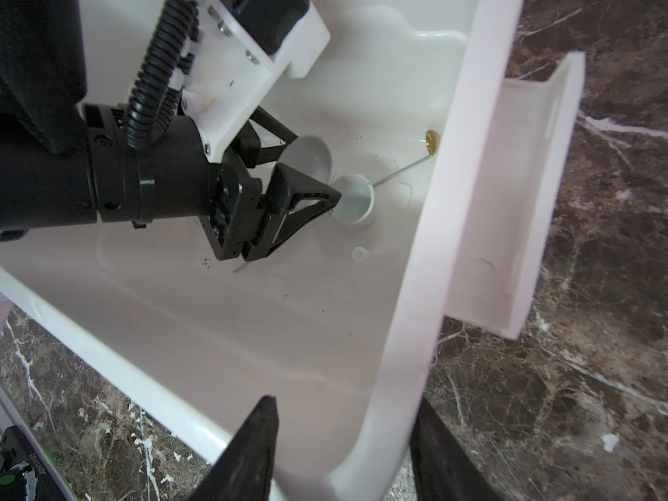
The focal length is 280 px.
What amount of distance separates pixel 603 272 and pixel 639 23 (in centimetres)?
18.8

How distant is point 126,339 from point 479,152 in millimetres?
178

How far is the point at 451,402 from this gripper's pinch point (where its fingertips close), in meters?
0.171

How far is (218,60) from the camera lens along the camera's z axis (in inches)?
5.61

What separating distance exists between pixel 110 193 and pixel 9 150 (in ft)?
0.109

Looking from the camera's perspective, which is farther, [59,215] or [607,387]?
[607,387]

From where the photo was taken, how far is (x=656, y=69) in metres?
0.205

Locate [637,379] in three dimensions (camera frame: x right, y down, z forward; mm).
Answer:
(203, 81, 181)

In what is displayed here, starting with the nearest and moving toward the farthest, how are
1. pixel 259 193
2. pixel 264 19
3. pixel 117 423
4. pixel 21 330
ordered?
1. pixel 264 19
2. pixel 259 193
3. pixel 117 423
4. pixel 21 330

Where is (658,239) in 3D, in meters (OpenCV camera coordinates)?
(0.226, -0.007, 0.189)

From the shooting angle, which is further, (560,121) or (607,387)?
(607,387)

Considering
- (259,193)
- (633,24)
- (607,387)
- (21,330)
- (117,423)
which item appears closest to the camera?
(259,193)

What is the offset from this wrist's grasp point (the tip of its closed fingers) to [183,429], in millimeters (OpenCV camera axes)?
(-58, 12, 13)

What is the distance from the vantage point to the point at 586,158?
0.213m

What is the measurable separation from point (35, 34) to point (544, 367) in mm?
311

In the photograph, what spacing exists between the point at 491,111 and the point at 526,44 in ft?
0.803

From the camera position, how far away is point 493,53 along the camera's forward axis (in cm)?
8.4

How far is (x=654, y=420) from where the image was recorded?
175mm

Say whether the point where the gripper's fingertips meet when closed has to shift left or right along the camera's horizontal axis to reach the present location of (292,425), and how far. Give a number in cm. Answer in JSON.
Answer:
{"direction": "left", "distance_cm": 1.8}

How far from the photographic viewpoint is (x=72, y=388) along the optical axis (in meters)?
0.418

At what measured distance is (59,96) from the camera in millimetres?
109

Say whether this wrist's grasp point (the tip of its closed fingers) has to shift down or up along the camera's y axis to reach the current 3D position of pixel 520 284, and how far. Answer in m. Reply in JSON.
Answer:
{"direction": "up", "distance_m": 0.040}

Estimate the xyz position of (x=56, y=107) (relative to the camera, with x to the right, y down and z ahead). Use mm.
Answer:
(-106, -51, 110)

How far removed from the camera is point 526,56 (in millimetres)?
243

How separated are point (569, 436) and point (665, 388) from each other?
6.5 centimetres

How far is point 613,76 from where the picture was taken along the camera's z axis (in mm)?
215

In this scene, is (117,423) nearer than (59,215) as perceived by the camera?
No
